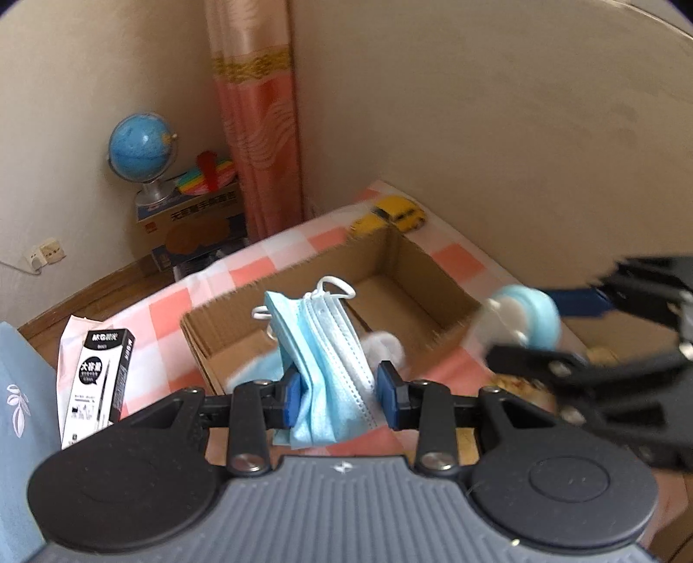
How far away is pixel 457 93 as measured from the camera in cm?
32.7

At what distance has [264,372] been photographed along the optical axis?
235 millimetres

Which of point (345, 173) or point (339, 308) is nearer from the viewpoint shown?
point (339, 308)

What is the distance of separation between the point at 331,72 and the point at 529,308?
1.875 feet

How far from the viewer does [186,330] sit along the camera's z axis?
242mm

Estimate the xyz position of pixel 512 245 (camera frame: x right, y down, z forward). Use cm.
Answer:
(21.2, -5.5, 36.3)

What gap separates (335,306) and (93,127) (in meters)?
1.07

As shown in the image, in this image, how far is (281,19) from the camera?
1.644 feet

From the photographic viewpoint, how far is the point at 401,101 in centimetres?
41.3

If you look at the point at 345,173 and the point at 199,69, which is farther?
the point at 199,69

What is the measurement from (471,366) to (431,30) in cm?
40.2

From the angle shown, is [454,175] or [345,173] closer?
[454,175]

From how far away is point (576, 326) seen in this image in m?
0.31

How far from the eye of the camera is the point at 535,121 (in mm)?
259

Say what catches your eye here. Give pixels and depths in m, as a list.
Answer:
- toy (526, 318): 0.140 m
- open cardboard box (416, 277): 0.325 m
- folded blue face mask (323, 347): 0.131 m

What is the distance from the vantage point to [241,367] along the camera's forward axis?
0.29 meters

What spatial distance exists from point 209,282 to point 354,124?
38.8 centimetres

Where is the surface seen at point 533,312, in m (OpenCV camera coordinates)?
(0.095, 0.011, 0.140)
